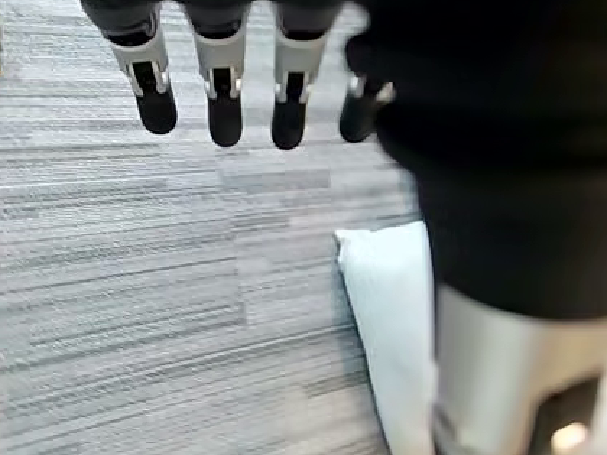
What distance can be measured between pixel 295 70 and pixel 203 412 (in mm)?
563

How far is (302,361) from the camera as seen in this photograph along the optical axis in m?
0.682

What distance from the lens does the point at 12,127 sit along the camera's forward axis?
1.863 ft

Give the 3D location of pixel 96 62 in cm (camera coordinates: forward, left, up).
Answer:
(62.9, 29.3, 23.3)

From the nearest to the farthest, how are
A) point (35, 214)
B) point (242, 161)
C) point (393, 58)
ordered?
1. point (393, 58)
2. point (35, 214)
3. point (242, 161)

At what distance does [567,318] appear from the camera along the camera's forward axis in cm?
5.6

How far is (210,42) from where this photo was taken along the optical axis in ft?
0.464

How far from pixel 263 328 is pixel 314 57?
566 mm

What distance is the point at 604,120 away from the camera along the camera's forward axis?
48mm

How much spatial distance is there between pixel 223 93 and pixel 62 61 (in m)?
0.557

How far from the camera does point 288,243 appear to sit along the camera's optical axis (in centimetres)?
71.1

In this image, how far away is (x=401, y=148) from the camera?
0.062 metres

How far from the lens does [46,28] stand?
1.984 ft

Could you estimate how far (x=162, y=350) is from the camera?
23.71 inches

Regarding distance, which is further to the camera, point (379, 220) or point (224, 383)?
point (379, 220)

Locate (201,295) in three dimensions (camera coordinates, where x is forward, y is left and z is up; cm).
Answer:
(63.9, 14.4, -9.6)

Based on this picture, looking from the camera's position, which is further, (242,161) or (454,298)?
(242,161)

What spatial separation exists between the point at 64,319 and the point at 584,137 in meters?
0.616

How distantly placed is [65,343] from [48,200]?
181 millimetres

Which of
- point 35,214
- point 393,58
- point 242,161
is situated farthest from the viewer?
point 242,161

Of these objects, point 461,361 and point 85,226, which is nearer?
point 461,361

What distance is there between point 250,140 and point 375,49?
0.672 m

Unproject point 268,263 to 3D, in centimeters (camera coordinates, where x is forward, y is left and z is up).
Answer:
(69.0, 5.5, -5.5)
